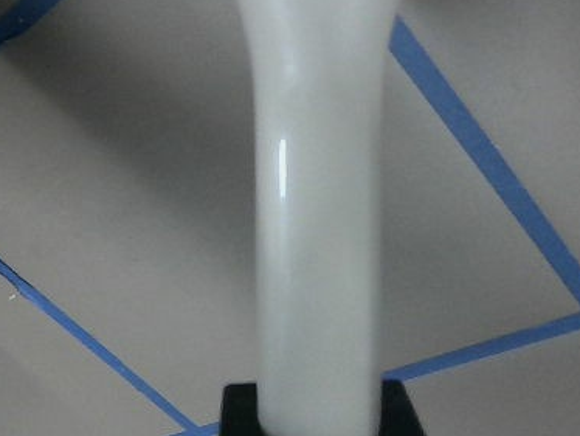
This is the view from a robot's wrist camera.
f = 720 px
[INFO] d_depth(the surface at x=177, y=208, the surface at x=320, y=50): 19 cm.
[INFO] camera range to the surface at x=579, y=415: 35 cm.
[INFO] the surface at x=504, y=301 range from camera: 31 cm.
